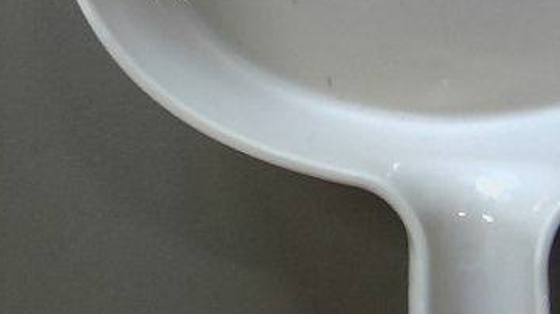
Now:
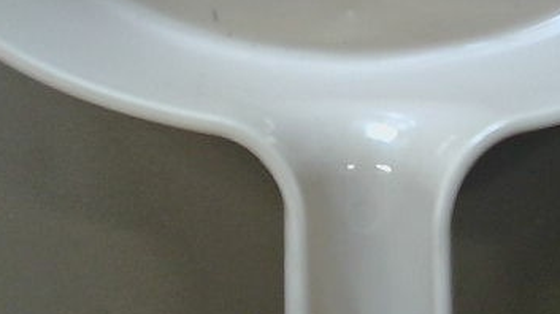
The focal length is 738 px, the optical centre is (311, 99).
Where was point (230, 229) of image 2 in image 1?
[354, 264]
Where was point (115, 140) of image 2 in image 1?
[254, 190]
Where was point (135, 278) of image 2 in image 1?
[274, 309]
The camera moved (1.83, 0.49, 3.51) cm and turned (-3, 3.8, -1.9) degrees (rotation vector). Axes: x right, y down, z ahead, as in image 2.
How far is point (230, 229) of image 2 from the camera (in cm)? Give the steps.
In image 1: (354, 264)
Lens distortion: small
Corrected for the turn = (354, 264) rotated by (3, -3.8, 1.9) degrees = (300, 224)
Disparity in x = 300 - 230 = 70 px
Pixels from centre = 300 - 311 = -11 px
Depth = (focal length * move right - pixels from centre * move ahead) / disparity = (738 * 1.83 - (-11) * 3.51) / 70 = (1350.54 - (-38.61)) / 70 = 1389.15 / 70 = 19.8 cm
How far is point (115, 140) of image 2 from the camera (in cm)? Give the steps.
In image 1: (254, 190)
Lens distortion: small
Corrected for the turn = (254, 190) rotated by (3, -3.8, 1.9) degrees = (202, 149)
Disparity in x = 202 - 115 = 87 px
Pixels from centre = 202 - 311 = -109 px
Depth = (focal length * move right - pixels from centre * move ahead) / disparity = (738 * 1.83 - (-109) * 3.51) / 87 = (1350.54 - (-382.59)) / 87 = 1733.13 / 87 = 19.9 cm
